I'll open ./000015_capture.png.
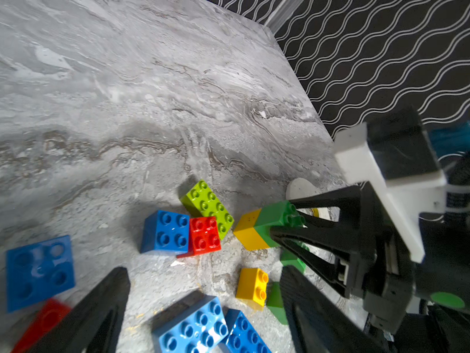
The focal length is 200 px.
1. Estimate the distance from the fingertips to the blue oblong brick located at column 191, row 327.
From the fingertips, the distance to the blue oblong brick located at column 191, row 327 comes to 0.108 metres.
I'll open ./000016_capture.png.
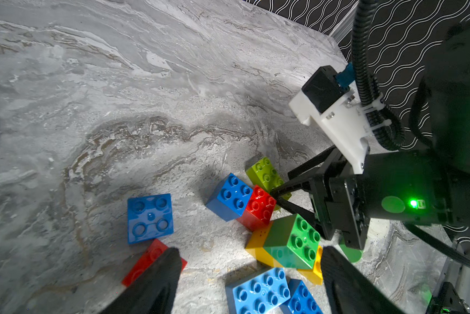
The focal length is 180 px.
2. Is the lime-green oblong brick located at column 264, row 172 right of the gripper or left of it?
The lateral correction needed for the lime-green oblong brick located at column 264, row 172 is to the right.
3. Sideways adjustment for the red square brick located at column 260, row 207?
The lateral offset of the red square brick located at column 260, row 207 from the gripper fingertips is 0.008 metres right.
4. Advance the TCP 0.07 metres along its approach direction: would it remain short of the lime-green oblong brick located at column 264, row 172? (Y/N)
Y
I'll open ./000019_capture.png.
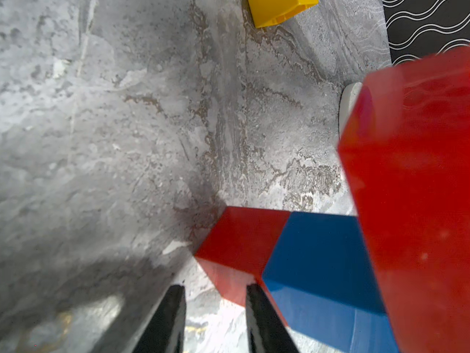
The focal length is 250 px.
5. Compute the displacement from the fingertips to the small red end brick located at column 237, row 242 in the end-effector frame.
Getting the fingertips onto the small red end brick located at column 237, row 242 requires moving 0.009 metres right, 0.008 metres up and 0.020 metres forward.
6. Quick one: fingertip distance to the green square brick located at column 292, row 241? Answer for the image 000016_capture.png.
The gap from the gripper tips to the green square brick located at column 292, row 241 is around 0.075 metres.
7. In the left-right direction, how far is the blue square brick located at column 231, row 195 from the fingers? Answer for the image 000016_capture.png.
Measured left/right from the fingertips, the blue square brick located at column 231, row 195 sits 0.021 metres left.
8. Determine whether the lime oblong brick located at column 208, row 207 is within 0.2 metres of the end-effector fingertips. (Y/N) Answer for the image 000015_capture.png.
Y
